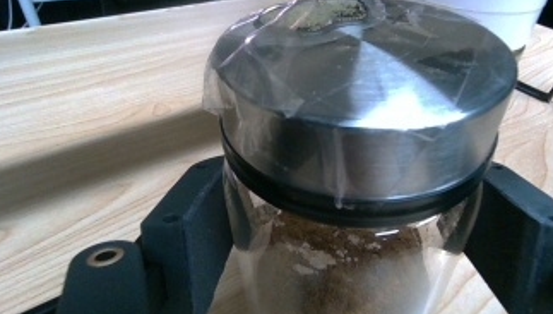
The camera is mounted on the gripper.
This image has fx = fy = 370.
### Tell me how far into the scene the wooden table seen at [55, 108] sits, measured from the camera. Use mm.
227

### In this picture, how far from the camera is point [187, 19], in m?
0.342

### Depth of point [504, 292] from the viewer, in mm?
77

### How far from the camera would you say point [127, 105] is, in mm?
234

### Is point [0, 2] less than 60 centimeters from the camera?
No

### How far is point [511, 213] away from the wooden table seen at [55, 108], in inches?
9.4

